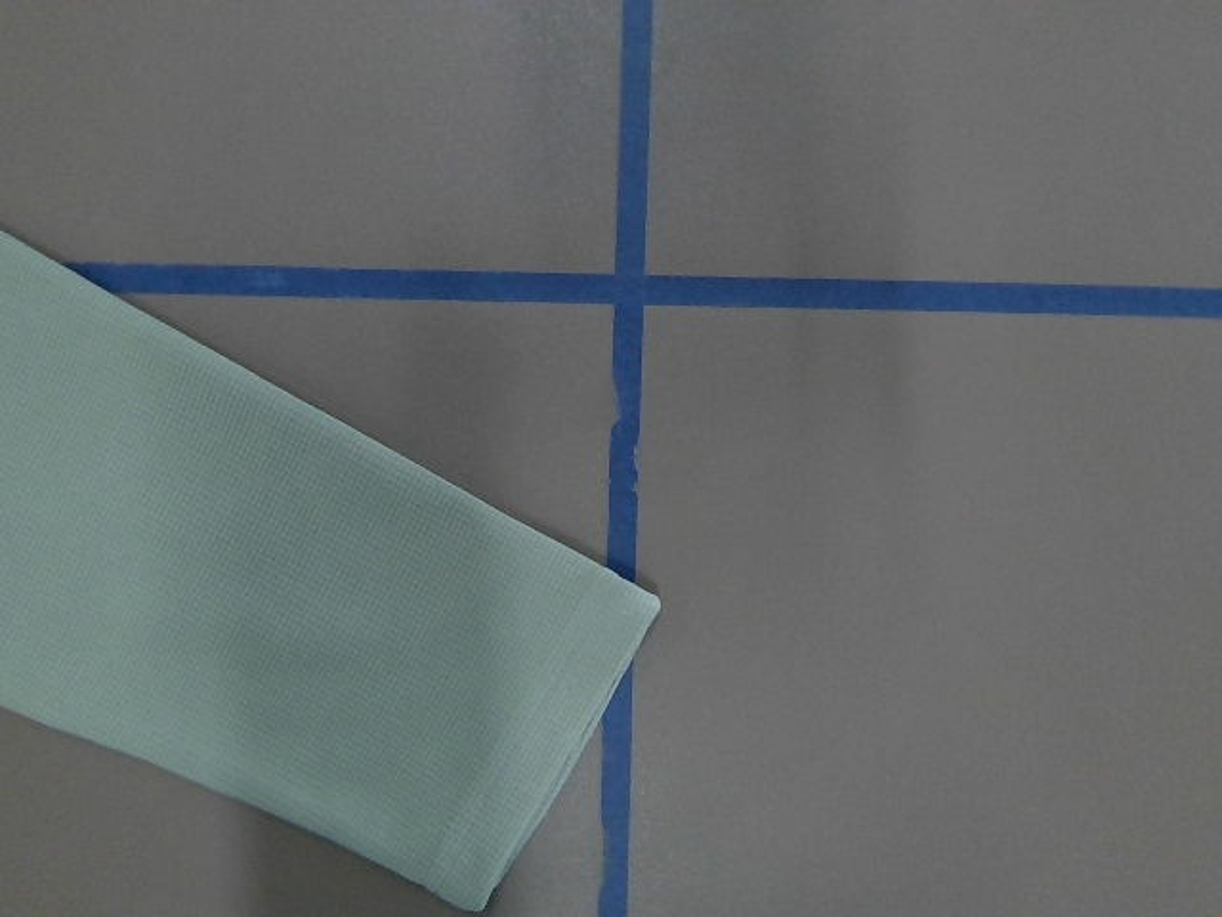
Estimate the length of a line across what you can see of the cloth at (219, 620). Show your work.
Actual span ≈ 13.3 cm
Opposite edges: (143, 757), (332, 418)
Span in the image = sqrt((332 - 143)^2 + (757 - 418)^2) = 388 px
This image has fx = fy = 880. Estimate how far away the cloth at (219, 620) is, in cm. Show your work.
Depth = focal length * actual span / span in the image = 880 * 13.3 / 388 = 30.2 cm
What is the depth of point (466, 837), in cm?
30.6
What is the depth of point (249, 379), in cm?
29.6
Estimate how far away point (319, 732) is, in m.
0.302
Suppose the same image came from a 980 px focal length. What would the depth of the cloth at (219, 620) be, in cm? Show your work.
Depth = focal length * actual span / span in the image = 980 * 13.3 / 388 = 33.6 cm
